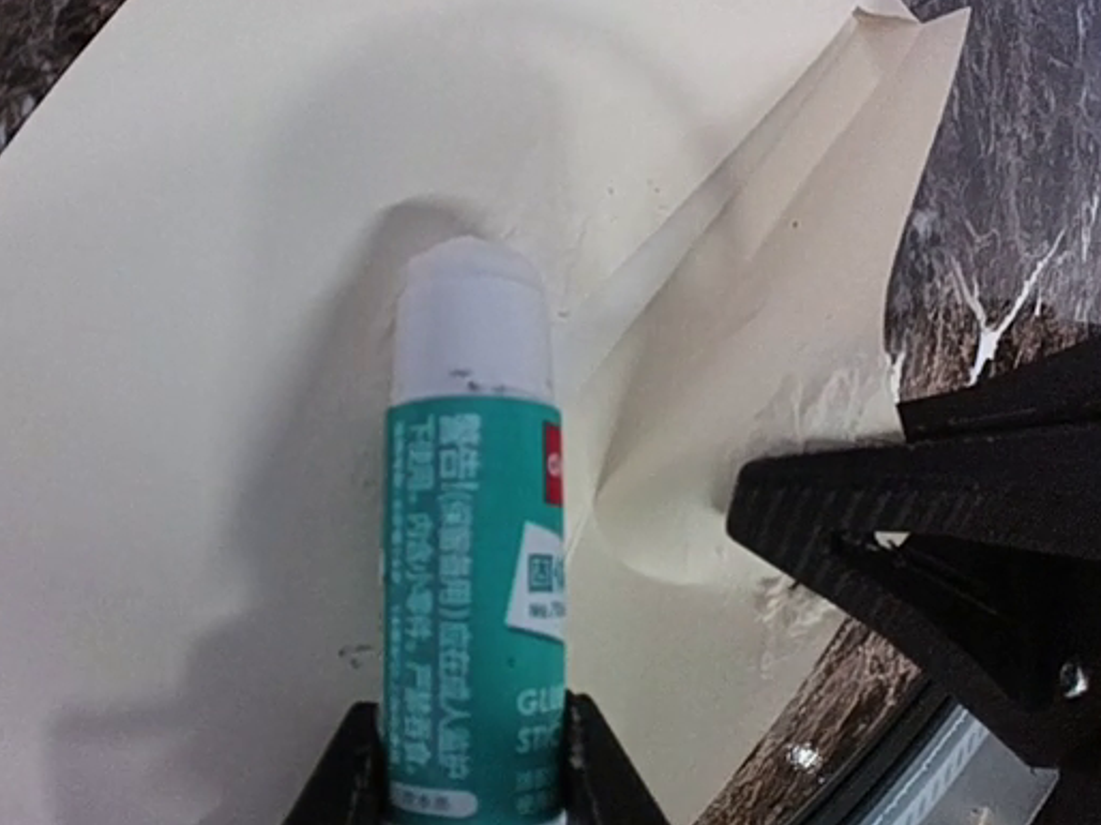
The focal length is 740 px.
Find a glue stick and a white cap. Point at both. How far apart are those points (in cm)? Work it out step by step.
Glue stick: pixel (470, 723), depth: about 7.3 cm
White cap: pixel (470, 305), depth: about 9.0 cm
Gap in the image plane: about 4.6 cm
Depth gap = 9.0 - 7.3 = 1.7 cm
Total distance = sqrt(gap in the image plane^2 + depth gap^2) = sqrt(4.6^2 + 1.7^2) = 4.9 cm
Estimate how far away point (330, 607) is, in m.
0.109
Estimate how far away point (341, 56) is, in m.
0.100
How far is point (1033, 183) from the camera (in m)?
0.215
